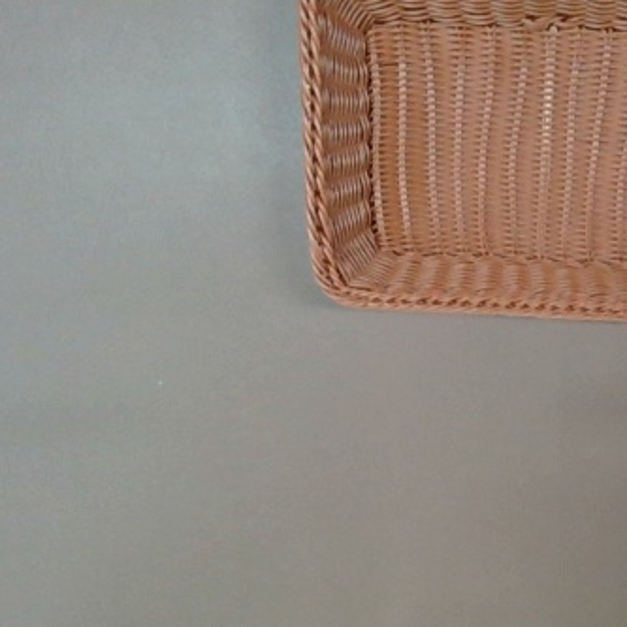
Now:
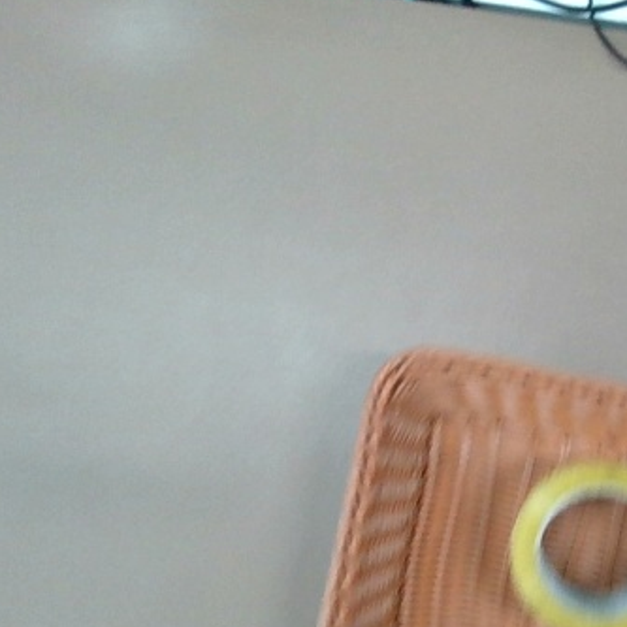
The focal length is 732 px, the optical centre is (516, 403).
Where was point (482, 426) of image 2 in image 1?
[412, 23]
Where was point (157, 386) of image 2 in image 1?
[106, 43]
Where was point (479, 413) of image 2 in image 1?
[406, 8]
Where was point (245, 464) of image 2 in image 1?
[208, 104]
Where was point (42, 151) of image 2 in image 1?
out of view
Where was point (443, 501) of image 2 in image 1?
[392, 107]
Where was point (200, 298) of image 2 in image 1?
out of view
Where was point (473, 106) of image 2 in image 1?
out of view
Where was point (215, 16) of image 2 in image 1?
out of view
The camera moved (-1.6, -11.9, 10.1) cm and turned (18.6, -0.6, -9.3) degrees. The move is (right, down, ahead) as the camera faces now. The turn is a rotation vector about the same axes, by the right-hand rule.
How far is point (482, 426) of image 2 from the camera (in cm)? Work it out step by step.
In image 1: (412, 23)
Lens distortion: small
Corrected for the turn = (412, 23) rotated by (-18.6, 0.6, 9.3) degrees = (468, 279)
Parallax in y = 279 − 426 = -147 px
Pixels from centre = 279 − 403 = -124 px
Depth = (focal length × move down − pixels from centre × move ahead) / parallax = (732 × (-11.9) − (-124) × 10.1) / (-147) = (-8710.8 − (-1252.4)) / (-147) = -7458.4 / (-147) = 50.7 cm
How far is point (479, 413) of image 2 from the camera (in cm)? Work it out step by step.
In image 1: (406, 8)
Lens distortion: small
Corrected for the turn = (406, 8) rotated by (-18.6, 0.6, 9.3) degrees = (466, 266)
Parallax in y = 266 − 413 = -147 px
Pixels from centre = 266 − 403 = -137 px
Depth = (focal length × move down − pixels from centre × move ahead) / parallax = (732 × (-11.9) − (-137) × 10.1) / (-147) = (-8710.8 − (-1383.7)) / (-147) = -7327.1 / (-147) = 49.8 cm
